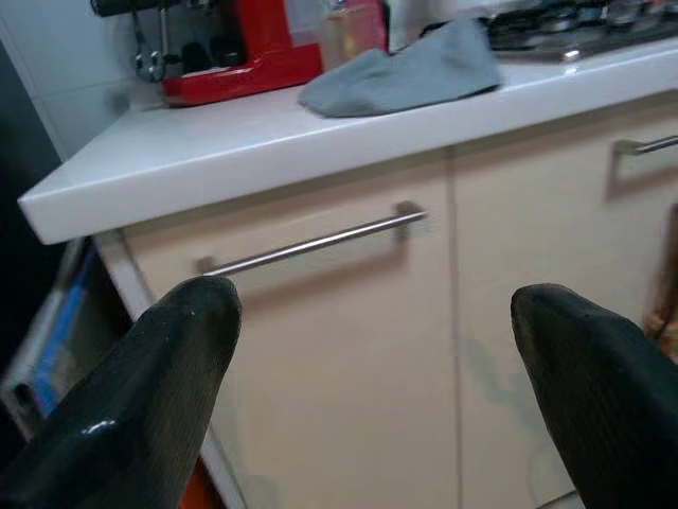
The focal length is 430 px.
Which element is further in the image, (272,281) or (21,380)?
(272,281)

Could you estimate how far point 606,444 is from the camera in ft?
0.221

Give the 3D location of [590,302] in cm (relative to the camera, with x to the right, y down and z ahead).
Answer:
(5.1, 0.9, 8.6)

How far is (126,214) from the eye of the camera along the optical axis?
0.296 metres

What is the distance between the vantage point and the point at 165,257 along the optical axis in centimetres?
32.9

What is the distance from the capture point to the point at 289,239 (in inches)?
13.94

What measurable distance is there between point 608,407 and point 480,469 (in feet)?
2.083

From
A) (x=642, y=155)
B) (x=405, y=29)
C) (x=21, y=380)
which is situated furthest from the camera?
(x=405, y=29)

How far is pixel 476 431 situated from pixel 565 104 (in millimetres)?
410

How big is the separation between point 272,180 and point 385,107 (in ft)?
0.339

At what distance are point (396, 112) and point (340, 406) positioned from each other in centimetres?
30.3

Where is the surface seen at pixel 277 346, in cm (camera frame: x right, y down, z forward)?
(-5.7, 8.3, 39.9)

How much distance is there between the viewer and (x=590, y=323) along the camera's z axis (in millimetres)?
75

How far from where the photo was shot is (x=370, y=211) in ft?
1.213

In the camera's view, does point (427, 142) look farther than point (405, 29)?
No

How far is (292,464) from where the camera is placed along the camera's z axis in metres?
0.477

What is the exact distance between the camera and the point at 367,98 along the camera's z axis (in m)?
0.347

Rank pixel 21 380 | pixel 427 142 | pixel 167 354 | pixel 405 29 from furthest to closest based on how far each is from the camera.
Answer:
pixel 405 29, pixel 427 142, pixel 21 380, pixel 167 354

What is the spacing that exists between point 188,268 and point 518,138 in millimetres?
307

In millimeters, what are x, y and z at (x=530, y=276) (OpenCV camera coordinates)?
(208, 22, 470)

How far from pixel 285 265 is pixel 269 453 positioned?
0.223 meters

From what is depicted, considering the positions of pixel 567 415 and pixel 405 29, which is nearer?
pixel 567 415

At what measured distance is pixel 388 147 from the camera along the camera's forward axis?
1.094 feet
